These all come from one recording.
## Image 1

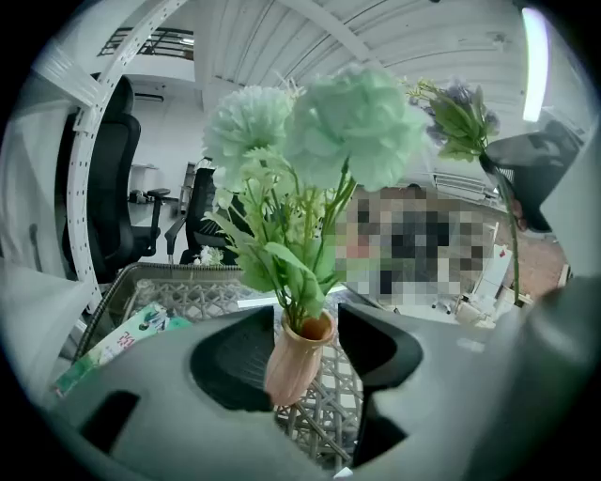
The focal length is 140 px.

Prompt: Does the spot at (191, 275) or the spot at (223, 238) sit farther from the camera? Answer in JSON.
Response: {"answer": "spot at (223, 238)"}

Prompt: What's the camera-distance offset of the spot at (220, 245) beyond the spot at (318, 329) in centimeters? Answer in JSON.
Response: {"answer_cm": 75.8}

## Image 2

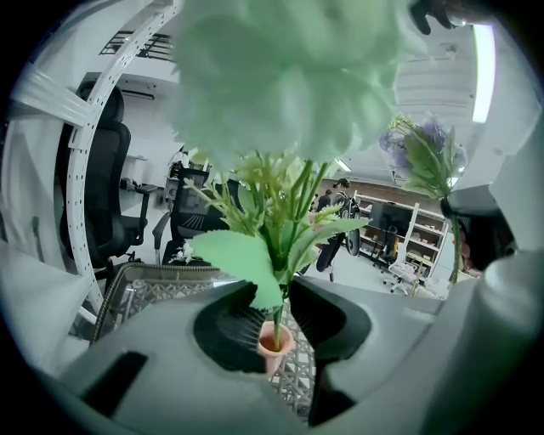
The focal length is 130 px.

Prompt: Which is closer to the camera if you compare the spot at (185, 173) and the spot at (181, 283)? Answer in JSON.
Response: {"answer": "spot at (181, 283)"}

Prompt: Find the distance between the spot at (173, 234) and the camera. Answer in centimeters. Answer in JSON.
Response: {"answer_cm": 75.8}

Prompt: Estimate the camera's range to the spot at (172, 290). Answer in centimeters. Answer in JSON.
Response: {"answer_cm": 25.0}

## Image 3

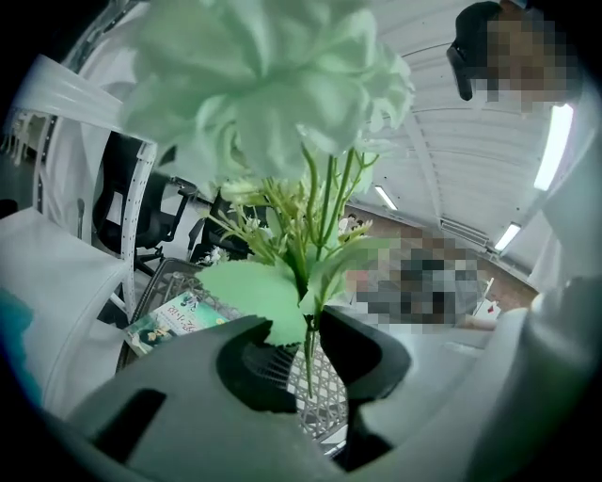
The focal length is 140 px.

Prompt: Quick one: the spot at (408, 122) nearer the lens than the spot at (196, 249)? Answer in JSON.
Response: {"answer": false}

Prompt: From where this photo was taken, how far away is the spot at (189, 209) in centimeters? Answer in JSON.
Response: {"answer_cm": 255.0}

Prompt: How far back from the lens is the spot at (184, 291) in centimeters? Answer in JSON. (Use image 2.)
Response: {"answer_cm": 26.6}

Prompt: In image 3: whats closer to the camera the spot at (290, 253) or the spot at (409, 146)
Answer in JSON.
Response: {"answer": "spot at (290, 253)"}

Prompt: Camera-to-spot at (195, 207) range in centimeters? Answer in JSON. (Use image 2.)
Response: {"answer_cm": 83.8}

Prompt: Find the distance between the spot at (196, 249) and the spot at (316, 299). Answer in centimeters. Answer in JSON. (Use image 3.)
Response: {"answer_cm": 107.5}

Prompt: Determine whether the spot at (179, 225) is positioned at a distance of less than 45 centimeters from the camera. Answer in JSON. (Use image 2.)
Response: {"answer": false}

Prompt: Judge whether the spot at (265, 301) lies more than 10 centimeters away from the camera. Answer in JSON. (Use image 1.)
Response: {"answer": true}

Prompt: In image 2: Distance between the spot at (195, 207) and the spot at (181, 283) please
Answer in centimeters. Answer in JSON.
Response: {"answer_cm": 68.5}

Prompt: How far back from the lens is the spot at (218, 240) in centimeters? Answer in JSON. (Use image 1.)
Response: {"answer_cm": 85.6}

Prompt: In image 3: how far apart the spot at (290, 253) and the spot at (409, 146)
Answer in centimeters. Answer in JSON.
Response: {"answer_cm": 288.4}

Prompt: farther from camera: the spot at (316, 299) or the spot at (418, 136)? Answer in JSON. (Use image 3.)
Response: {"answer": "spot at (418, 136)"}

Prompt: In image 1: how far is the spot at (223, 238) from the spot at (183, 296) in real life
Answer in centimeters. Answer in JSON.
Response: {"answer_cm": 72.1}

